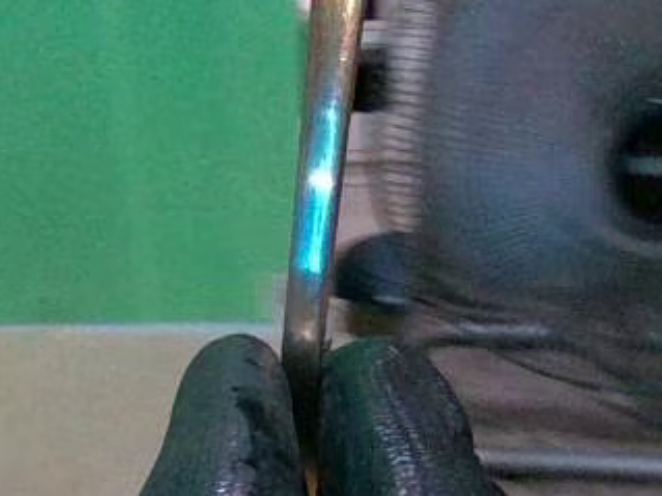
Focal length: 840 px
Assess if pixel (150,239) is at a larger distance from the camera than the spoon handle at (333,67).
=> Yes.
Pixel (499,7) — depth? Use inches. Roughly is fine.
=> It's about 26 in away.
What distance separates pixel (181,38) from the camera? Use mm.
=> 392 mm from the camera.
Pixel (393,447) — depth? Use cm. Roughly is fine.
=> The camera is 7 cm from pixel (393,447).
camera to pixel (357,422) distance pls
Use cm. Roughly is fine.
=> Approximately 8 cm.
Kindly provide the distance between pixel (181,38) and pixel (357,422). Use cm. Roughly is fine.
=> Roughly 34 cm.
